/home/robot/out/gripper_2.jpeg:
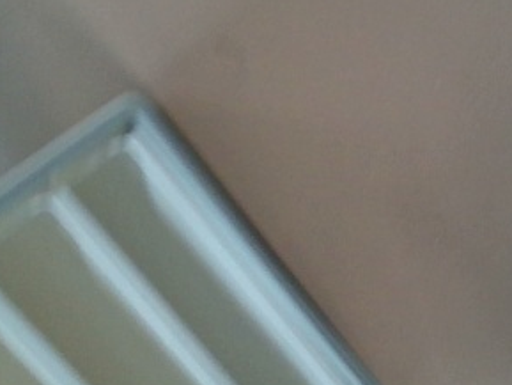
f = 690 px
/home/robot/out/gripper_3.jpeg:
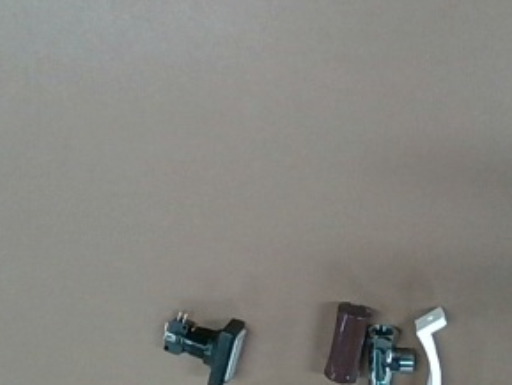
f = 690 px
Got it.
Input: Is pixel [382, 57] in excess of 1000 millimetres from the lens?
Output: Nope.
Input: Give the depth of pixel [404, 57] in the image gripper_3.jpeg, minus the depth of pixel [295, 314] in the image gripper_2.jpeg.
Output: 79 millimetres.
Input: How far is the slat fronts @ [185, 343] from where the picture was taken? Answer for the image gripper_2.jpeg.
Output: Approximately 407 millimetres.
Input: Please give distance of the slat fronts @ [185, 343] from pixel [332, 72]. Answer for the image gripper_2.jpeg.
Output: Approximately 179 millimetres.
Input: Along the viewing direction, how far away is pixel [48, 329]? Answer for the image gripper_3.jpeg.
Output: Approximately 608 millimetres.
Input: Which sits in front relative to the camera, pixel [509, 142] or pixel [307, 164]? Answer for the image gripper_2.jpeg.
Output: Pixel [509, 142].
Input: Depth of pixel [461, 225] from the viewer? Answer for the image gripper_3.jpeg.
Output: Approximately 555 millimetres.
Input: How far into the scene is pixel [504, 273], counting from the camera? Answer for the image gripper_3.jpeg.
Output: Approximately 559 millimetres.
